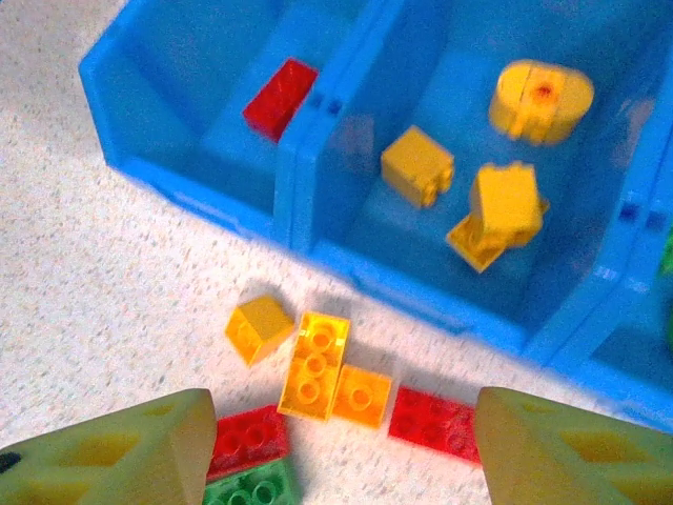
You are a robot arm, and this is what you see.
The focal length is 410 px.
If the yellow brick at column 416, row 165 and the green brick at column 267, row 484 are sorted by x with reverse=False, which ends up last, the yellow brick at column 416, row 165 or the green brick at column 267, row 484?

The yellow brick.

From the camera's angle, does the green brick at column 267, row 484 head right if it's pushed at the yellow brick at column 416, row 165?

Yes.

